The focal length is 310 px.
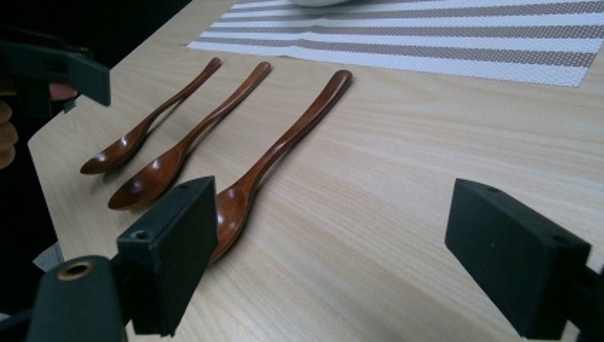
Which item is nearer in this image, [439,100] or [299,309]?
[299,309]

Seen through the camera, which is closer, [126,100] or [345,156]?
[345,156]

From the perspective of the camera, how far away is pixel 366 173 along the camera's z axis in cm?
17.3

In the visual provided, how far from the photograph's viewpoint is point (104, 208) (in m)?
0.272

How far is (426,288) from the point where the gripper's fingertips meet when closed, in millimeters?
60

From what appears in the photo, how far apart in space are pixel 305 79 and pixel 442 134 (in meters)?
0.132

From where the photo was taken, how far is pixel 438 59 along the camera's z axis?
0.205 meters

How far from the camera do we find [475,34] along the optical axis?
0.670 ft

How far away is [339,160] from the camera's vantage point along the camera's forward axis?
18.8 centimetres

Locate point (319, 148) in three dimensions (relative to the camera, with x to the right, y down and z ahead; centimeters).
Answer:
(1.2, -1.4, 20.2)

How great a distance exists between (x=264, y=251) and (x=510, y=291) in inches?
4.83

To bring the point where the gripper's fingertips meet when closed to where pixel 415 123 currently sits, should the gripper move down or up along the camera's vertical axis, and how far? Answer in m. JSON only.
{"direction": "up", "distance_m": 0.034}

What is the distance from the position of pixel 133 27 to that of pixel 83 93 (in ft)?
3.363

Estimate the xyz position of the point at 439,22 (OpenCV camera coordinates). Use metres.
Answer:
(0.103, -0.111, 0.229)

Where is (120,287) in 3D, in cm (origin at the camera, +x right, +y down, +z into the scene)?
(-3.6, 2.3, 6.0)

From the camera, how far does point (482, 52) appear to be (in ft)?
0.630

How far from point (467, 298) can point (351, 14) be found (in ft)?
0.873

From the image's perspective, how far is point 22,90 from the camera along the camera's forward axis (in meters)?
0.208

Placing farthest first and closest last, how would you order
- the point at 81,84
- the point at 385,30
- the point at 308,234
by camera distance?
the point at 385,30 > the point at 81,84 > the point at 308,234

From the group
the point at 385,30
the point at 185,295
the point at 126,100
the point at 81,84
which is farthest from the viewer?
the point at 126,100

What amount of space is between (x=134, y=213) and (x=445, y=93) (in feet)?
0.793

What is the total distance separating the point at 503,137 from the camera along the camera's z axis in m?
0.151

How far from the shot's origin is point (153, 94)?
39.1 centimetres

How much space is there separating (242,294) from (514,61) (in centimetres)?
19.9

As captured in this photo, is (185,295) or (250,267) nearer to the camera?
(185,295)

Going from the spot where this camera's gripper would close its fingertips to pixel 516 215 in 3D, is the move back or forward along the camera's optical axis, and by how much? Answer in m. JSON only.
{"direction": "back", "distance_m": 0.042}

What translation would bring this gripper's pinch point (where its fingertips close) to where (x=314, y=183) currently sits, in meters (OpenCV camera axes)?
(-0.001, 0.001, 0.073)
